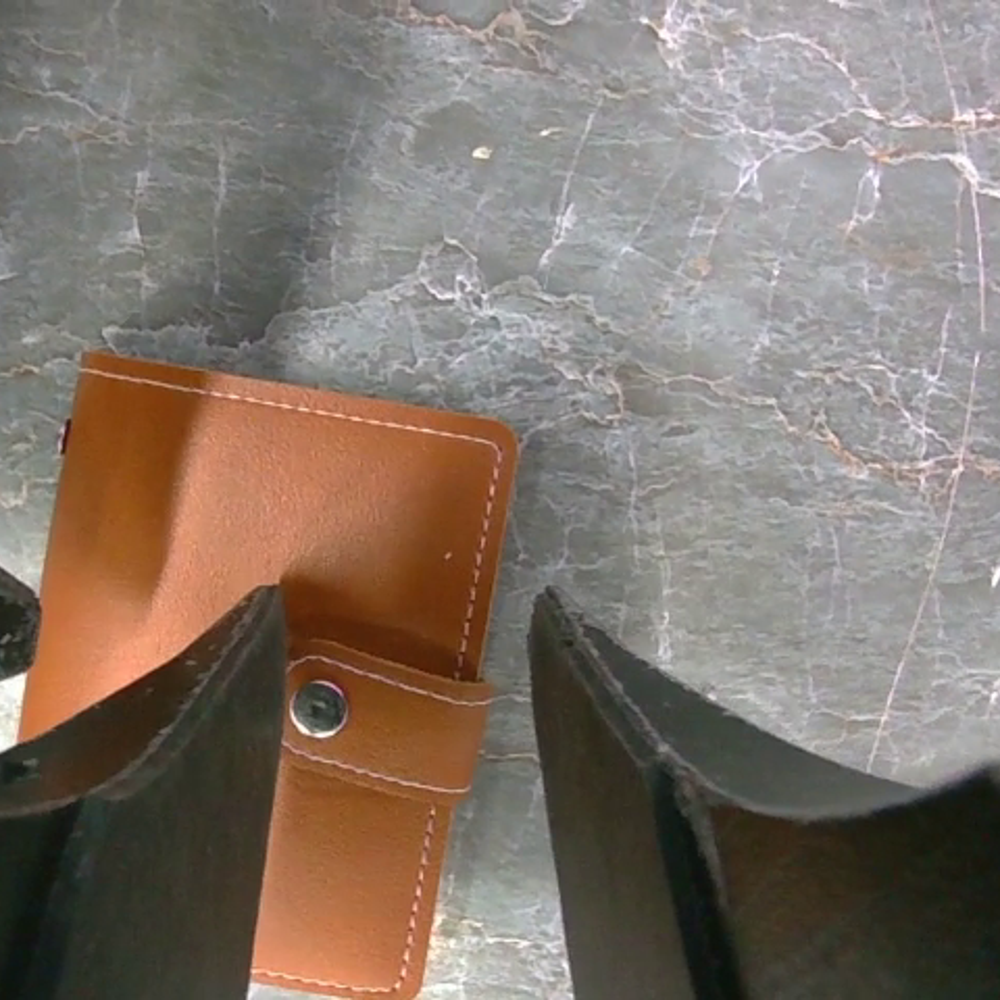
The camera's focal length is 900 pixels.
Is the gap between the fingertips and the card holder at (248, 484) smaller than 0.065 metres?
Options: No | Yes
Yes

